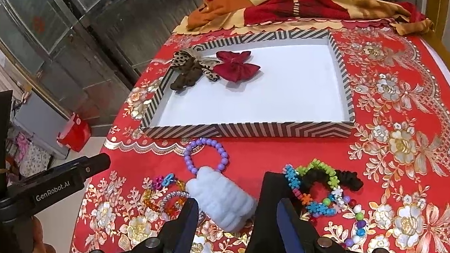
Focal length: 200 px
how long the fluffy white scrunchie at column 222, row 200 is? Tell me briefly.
My estimate is 7.9cm.
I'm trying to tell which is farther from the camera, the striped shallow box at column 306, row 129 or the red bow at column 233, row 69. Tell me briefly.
The red bow sits farther back.
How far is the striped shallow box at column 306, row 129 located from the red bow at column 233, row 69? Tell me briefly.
Roughly 17.2cm in a straight line.
